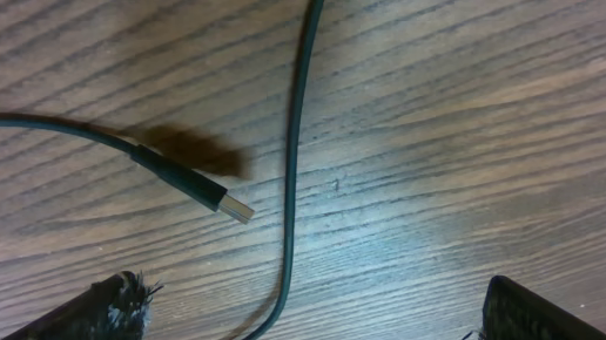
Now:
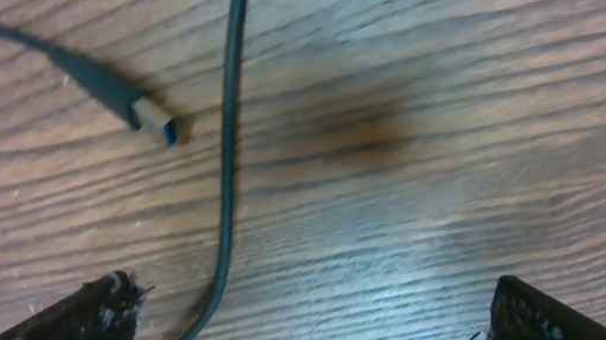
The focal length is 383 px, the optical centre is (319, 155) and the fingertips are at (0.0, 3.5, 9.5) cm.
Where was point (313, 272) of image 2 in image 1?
[347, 283]
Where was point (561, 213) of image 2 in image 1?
[529, 236]
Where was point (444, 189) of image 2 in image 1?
[450, 225]
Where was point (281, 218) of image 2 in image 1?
[326, 251]
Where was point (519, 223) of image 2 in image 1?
[499, 243]
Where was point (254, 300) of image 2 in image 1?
[302, 304]
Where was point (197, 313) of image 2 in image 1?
[262, 315]
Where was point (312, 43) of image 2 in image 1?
[356, 130]
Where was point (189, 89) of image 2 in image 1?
[250, 168]
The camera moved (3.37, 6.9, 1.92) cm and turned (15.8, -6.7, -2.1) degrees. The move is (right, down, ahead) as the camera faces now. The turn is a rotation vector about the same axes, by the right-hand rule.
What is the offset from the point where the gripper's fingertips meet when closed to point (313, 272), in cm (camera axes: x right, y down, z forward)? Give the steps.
Same point in image 1: (347, 283)
Lens distortion: small
Corrected for the turn = (347, 283) rotated by (-15.8, 6.7, 2.1) degrees = (393, 422)
Parallax in y = 422 − 272 = 150 px
Pixels from centre = 422 − 155 = 267 px
Depth = (focal length × move down − pixels from centre × move ahead) / parallax = (383 × 6.9 − 267 × 1.92) / 150 = (2642.7 − 512.64) / 150 = 2130.06 / 150 = 14.2 cm
Right of the camera = (x − centre x) × depth / focal length = (313 − 319) × 14.2 / 383 = -0.2 cm
Down from the camera = (y − centre y) × depth / focal length = (272 − 155) × 14.2 / 383 = 4.3 cm
Offset = (right, down, depth) − fingertips = (-0.2, 4.3, 14.2) − (0.0, 3.5, 9.5) = (-0.2, 0.8, 4.7) cm
Would closing now pinch that exact spot? no
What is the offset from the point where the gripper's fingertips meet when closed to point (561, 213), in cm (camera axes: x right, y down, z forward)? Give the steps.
Same point in image 1: (529, 236)
Lens distortion: small
Corrected for the turn = (529, 236) rotated by (-15.8, 6.7, 2.1) degrees = (615, 380)
Parallax in y = 380 − 213 = 167 px
Pixels from centre = 380 − 155 = 225 px
Depth = (focal length × move down − pixels from centre × move ahead) / parallax = (383 × 6.9 − 225 × 1.92) / 167 = (2642.7 − 432) / 167 = 2210.7 / 167 = 13.2 cm
Right of the camera ≈ 8.5 cm
Down from the camera ≈ 2.1 cm
Offset = (right, down, depth) − fingertips = (8.5, 2.1, 13.2) − (0.0, 3.5, 9.5) = (8.5, -1.4, 3.7) cm
Would closing now pinch that exact spot? no
